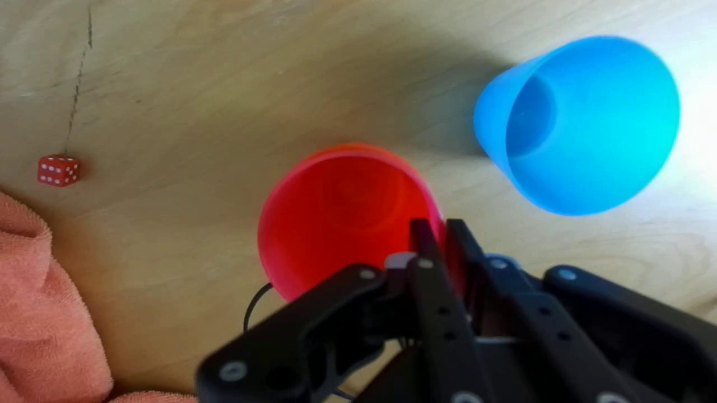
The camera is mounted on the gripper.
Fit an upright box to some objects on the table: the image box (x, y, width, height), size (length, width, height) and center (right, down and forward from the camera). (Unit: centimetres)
blue plastic cup: [474, 36, 206, 179]; [7.4, 7.3, 8.2]; [10.0, -4.2, 21.6] cm
red dice: [37, 154, 44, 33]; [1.7, 1.7, 1.6]; [-18.2, -2.0, 25.4] cm

